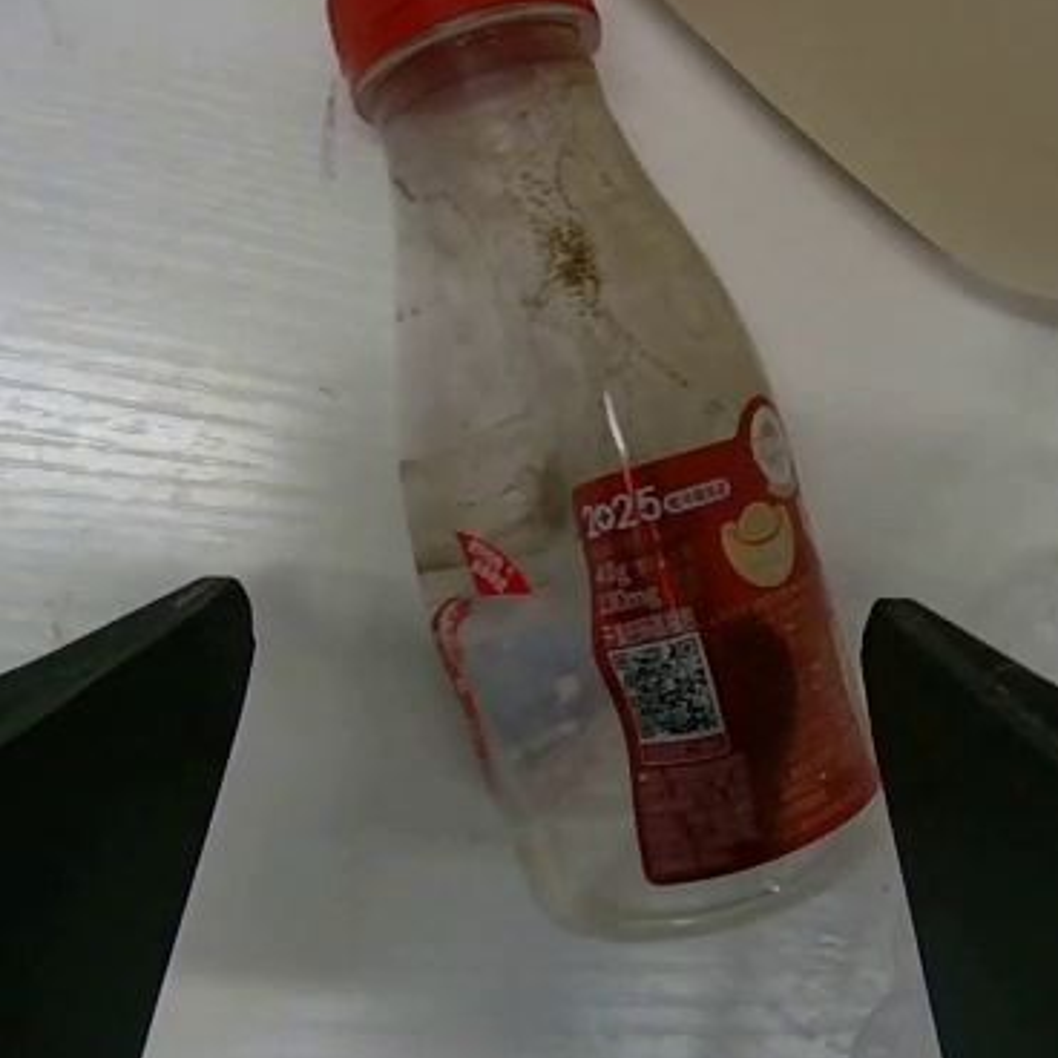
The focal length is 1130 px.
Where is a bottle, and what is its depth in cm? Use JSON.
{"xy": [610, 539], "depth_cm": 15.0}
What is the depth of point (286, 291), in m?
0.19
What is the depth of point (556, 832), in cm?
16.2
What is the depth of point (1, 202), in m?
0.18
